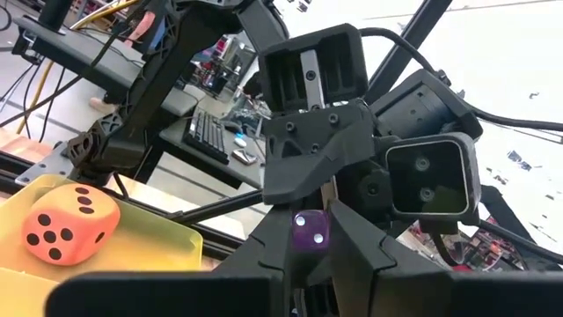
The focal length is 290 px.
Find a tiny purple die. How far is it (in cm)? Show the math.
Location: (310, 227)
Edges: (310, 210), (310, 251)
Apparent span = 251 - 210 = 41 px
True span ≈ 1.5 cm
Depth = focal length * true span / apparent span = 290 * 1.5 / 41 = 10.6 cm
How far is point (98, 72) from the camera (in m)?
0.772
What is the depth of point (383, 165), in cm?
18.3
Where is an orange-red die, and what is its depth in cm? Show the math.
Location: (71, 221)
Edges: (42, 196), (96, 250)
Apparent span = sqrt((96 - 42)^2 + (250 - 196)^2) = 76 px
True span ≈ 10.0 cm
Depth = focal length * true span / apparent span = 290 * 10.0 / 76 = 38.2 cm
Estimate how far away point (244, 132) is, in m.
1.428
